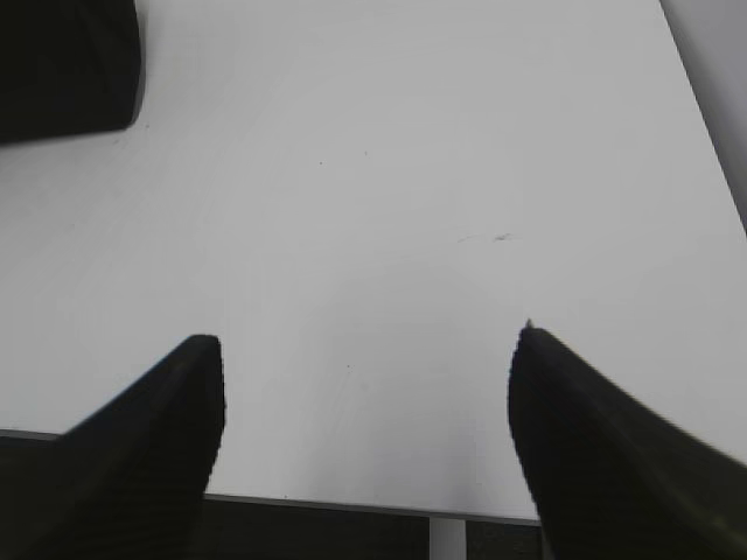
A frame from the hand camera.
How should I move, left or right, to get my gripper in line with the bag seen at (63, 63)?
left
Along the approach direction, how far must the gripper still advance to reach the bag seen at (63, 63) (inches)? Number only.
12.4
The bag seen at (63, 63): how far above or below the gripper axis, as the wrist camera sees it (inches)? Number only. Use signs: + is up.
+1.3
